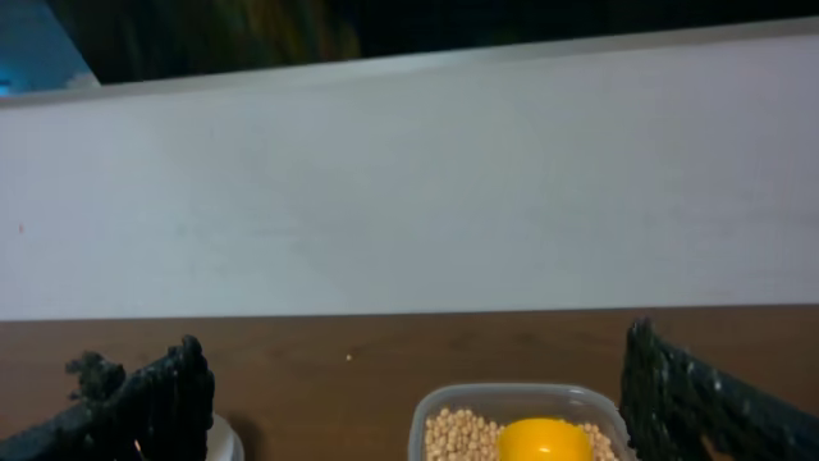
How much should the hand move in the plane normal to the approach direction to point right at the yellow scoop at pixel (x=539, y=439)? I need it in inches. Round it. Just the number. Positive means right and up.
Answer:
(4, -8)
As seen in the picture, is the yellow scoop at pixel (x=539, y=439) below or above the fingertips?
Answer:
below
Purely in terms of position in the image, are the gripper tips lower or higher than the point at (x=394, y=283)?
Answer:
lower
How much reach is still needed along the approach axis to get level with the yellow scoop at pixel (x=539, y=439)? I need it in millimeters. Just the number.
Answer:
145
